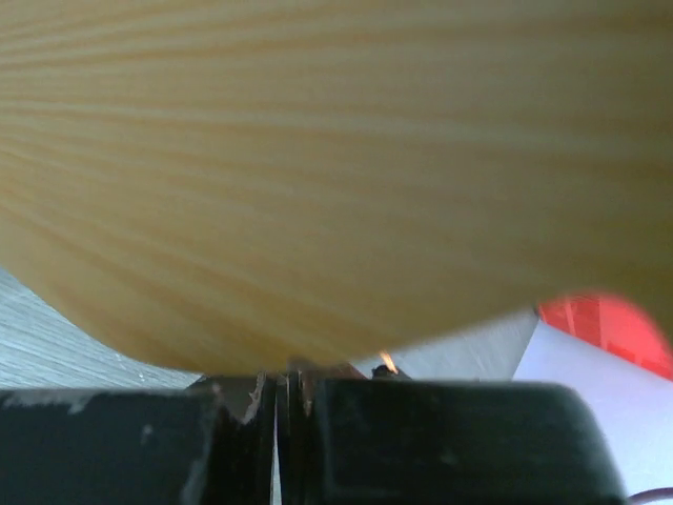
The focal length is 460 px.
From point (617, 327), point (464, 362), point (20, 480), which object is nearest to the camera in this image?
point (20, 480)

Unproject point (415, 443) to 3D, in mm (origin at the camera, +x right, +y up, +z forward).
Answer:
(5, -13, 32)

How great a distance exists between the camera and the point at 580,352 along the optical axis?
0.88m

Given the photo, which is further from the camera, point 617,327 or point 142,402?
point 617,327

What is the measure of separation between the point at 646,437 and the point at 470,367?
354mm

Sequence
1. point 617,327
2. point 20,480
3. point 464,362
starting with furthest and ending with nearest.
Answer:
point 617,327
point 464,362
point 20,480

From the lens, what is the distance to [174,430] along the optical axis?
0.03m

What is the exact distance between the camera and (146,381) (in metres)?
0.24

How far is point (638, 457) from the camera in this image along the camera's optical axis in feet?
2.54

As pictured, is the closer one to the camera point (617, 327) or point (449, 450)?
point (449, 450)

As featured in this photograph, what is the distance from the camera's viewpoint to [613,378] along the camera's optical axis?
2.742 feet

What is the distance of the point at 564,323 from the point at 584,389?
131 millimetres

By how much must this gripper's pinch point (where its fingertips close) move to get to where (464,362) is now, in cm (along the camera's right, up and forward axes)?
(19.3, -13.4, 49.9)

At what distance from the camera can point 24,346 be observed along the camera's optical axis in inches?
7.25

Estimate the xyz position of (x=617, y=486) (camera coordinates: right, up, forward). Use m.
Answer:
(0.019, -0.016, 0.032)

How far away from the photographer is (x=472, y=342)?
2.128 ft

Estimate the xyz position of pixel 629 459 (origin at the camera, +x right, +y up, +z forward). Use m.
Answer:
(0.473, -0.336, 0.777)

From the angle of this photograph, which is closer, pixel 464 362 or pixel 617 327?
pixel 464 362

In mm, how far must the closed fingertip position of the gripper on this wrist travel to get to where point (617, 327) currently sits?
708

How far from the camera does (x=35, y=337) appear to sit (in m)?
0.19

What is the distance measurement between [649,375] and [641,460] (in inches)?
5.52

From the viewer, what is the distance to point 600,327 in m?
0.74

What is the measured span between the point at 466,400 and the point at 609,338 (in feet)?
2.79

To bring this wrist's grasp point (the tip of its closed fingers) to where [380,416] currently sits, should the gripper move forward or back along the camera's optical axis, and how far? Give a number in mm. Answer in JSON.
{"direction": "back", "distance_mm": 115}

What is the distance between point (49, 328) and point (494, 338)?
65.7cm
